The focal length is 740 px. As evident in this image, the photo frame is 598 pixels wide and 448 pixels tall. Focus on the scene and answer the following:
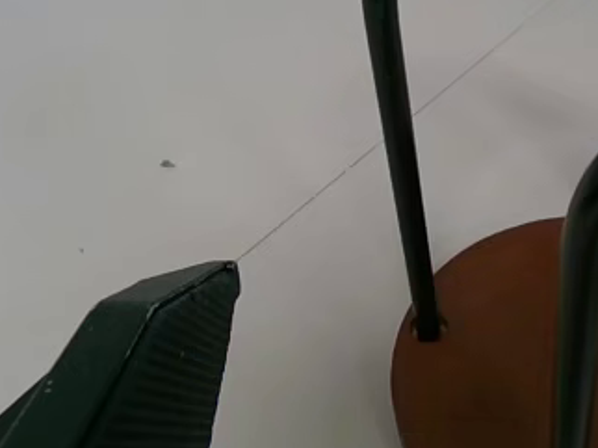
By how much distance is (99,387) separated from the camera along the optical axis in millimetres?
69

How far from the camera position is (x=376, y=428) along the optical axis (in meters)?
0.19

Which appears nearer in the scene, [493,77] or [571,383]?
[571,383]

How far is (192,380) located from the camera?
0.09 m

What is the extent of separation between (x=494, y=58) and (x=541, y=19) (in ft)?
0.11

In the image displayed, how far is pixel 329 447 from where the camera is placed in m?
0.19

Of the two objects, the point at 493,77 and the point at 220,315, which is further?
the point at 493,77

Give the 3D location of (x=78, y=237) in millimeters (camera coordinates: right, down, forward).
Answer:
(-77, 5, 272)

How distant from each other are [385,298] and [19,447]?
16.4cm

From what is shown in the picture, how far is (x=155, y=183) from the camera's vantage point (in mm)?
285

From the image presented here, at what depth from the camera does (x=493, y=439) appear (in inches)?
6.76

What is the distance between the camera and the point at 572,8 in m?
0.31

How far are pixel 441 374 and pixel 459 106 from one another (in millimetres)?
127

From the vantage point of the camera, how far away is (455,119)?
274 mm

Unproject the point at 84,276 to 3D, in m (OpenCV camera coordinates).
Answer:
(-0.071, 0.018, 0.257)

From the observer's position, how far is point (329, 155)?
27.5 cm

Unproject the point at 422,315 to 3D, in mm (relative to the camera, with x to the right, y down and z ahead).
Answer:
(32, 24, 189)

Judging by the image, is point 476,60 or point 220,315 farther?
point 476,60

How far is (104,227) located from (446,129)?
12.9 cm
